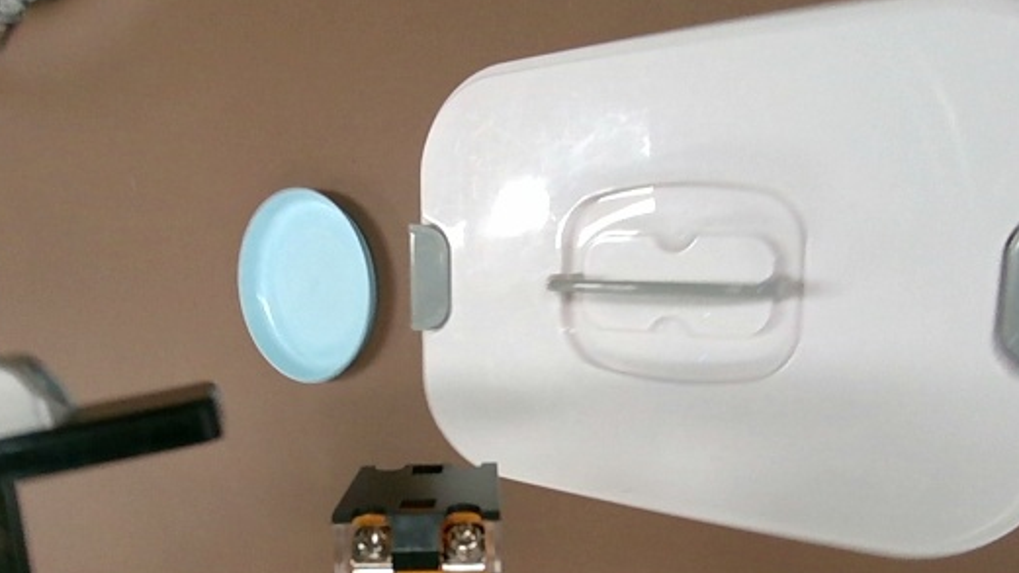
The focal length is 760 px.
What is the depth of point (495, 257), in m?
0.432
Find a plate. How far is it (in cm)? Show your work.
Location: (308, 272)
Opposite edges: (307, 190), (307, 382)
Size in the image = 382 - 190 = 192 px
True size ≈ 18.3 cm
Distance = focal length * true size / size in the image = 760 * 18.3 / 192 = 72.4 cm
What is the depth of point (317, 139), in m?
0.702
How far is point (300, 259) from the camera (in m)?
0.729
